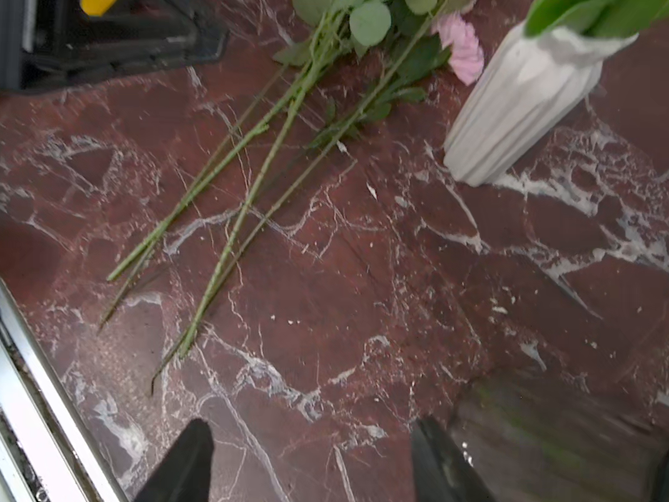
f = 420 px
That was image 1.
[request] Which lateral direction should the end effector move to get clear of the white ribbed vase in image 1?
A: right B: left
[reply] B
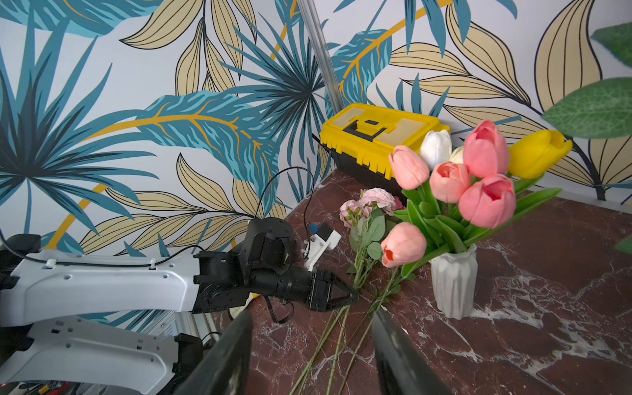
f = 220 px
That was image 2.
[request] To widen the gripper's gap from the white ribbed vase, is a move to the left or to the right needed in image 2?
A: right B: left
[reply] B
